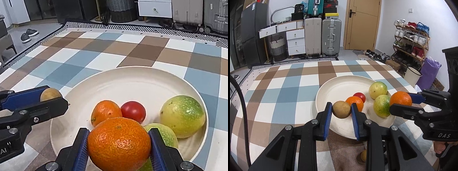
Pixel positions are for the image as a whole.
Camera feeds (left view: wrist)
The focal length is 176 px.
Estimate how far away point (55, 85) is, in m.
0.35
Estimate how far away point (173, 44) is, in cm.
42.7
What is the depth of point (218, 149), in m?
0.19
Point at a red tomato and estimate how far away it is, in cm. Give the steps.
Position in the image: (133, 111)
Edge pixels: (121, 106), (146, 115)
Apparent size = √((146 − 121)² + (115 − 106)²) = 27 px
Actual size ≈ 3.5 cm
Depth = focal length × actual size / apparent size = 176 × 3.5 / 27 = 22.8 cm
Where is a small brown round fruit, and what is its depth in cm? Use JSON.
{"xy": [50, 94], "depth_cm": 20.9}
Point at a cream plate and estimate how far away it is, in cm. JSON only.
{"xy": [138, 81], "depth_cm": 30.8}
